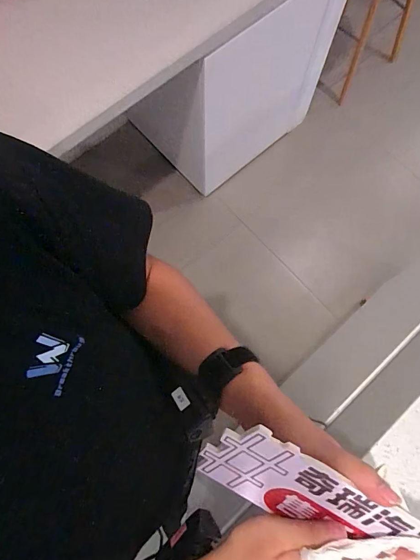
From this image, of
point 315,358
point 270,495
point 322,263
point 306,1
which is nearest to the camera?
point 270,495

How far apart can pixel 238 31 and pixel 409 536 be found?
1174 millimetres

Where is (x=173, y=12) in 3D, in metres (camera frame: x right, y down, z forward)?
(-0.104, -0.764, 1.052)

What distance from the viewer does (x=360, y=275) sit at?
167.7 centimetres

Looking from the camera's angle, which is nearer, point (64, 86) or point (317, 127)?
point (64, 86)

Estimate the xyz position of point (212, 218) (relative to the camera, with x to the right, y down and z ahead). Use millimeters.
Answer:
(11, -299, 1784)

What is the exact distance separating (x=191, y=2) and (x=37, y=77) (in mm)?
493

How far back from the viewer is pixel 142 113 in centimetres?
141.7

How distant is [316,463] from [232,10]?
49.70 inches

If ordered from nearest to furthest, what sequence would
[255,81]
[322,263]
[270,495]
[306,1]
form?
1. [270,495]
2. [306,1]
3. [255,81]
4. [322,263]

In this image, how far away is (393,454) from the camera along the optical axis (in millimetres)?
444

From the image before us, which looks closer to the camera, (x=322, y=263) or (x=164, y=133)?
(x=164, y=133)

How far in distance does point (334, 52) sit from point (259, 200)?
86.5cm

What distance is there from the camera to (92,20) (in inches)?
40.48

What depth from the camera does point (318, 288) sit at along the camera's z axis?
1694mm

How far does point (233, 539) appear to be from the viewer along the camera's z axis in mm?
313

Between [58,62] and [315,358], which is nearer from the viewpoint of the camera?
[58,62]

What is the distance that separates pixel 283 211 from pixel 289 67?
65.8 centimetres

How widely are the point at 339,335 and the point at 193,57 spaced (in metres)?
1.20

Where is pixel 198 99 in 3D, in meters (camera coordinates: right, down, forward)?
(-0.039, -0.597, 1.214)

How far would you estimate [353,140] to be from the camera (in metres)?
2.05

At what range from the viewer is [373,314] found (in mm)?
1558

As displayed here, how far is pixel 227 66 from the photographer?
4.394ft
